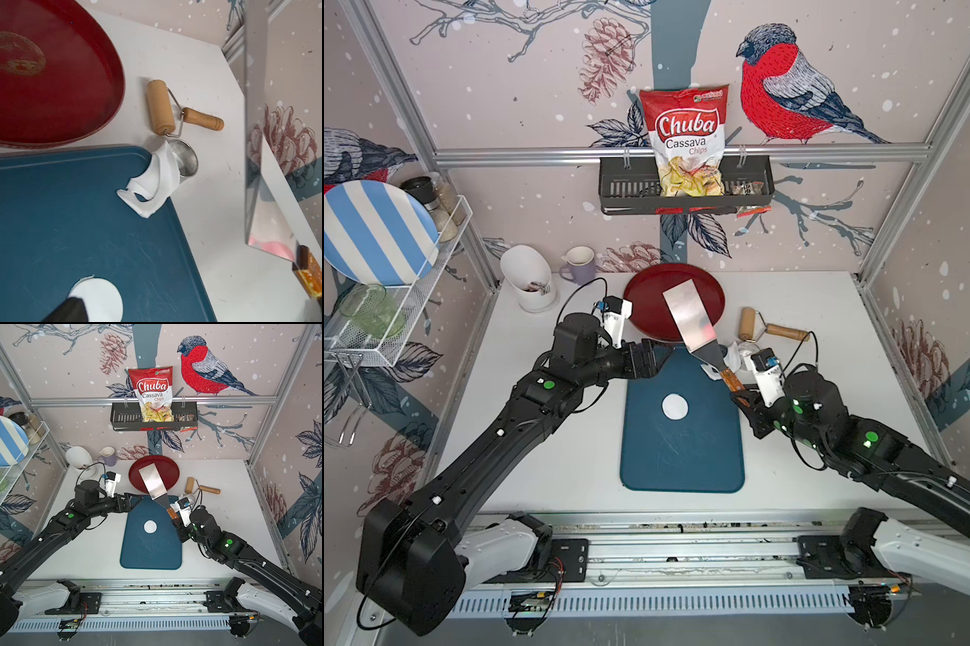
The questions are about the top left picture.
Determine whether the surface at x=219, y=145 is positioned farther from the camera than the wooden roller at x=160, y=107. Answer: Yes.
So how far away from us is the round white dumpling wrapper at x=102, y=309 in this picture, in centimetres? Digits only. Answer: 29.6
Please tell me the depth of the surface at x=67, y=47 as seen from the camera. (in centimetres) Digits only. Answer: 45.1
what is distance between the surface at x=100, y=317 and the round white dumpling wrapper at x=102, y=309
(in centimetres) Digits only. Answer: 0.8
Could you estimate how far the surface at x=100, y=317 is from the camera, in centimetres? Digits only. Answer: 29.1
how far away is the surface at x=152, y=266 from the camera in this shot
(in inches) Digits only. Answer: 13.7
